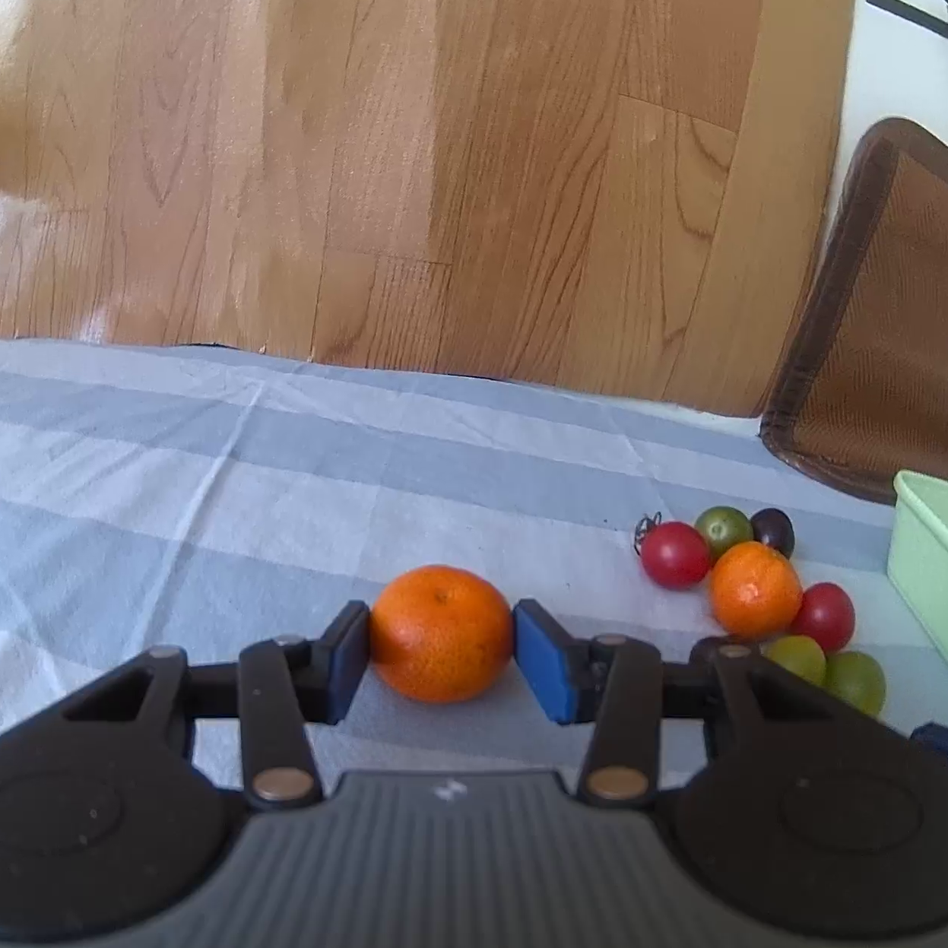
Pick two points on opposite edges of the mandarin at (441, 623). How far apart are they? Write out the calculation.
True size ~ 3.6 cm
Endpoints: (441, 565), (441, 703)
Size in the image = 703 - 565 = 138 px
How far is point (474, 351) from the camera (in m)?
0.393
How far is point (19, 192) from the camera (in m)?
0.311
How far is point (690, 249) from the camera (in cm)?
35.0
